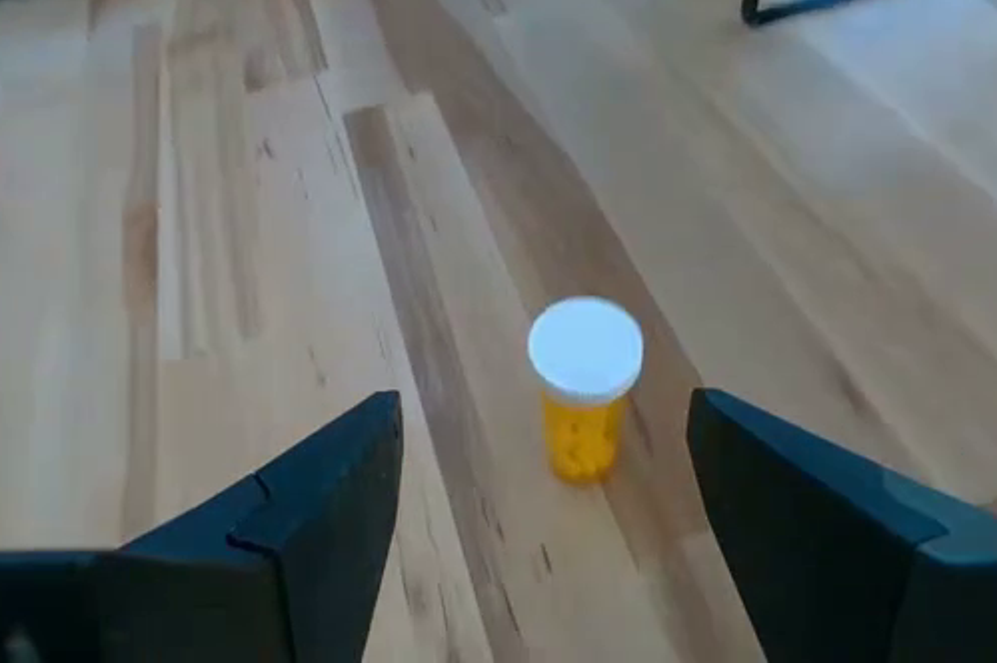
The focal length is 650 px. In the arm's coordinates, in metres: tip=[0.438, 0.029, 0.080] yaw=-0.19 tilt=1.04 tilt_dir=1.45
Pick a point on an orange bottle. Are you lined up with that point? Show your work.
Orange bottle: pixel (586, 388)
Going straight down, the gripper lands at: (573, 569)
Offset right in the image ≈ 0.006 m
Offset up in the image ≈ 0.020 m
Image right, in the arm's axes = (cos(yaw), sin(yaw)) = (cos(-0.19), sin(-0.19)) = (0.982, -0.189)
Image up, in the arm's axes = (-sin(yaw), cos(yaw)) = (0.189, 0.982)
Move = offset right × image right + offset up × image up = 0.006 × (0.982, -0.189) + 0.020 × (0.189, 0.982) = (0.010, 0.019) m
Target = tip + move = (0.438, 0.029) + (0.010, 0.019) = (0.448, 0.048) m
Length of the move = √(0.010² + 0.019²) = 0.021 m
Lined up (within 0.02 m)? 0.021 ≥ 0.02, so no
